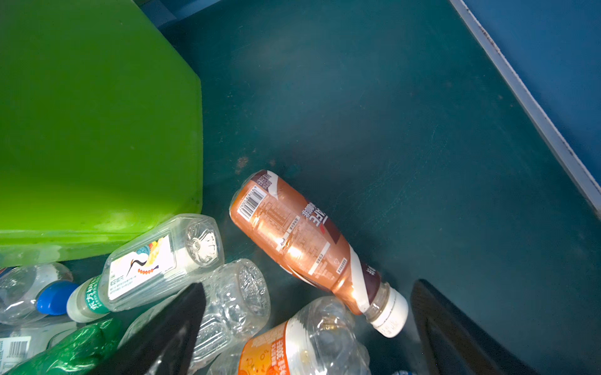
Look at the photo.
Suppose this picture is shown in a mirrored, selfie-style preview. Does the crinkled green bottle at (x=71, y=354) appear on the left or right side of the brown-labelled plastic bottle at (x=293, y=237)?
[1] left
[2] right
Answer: [2]
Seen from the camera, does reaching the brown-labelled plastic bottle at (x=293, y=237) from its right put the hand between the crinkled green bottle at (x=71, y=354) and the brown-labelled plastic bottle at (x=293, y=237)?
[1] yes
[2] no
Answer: [2]
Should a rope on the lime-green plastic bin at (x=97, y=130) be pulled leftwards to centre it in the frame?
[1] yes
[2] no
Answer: [2]
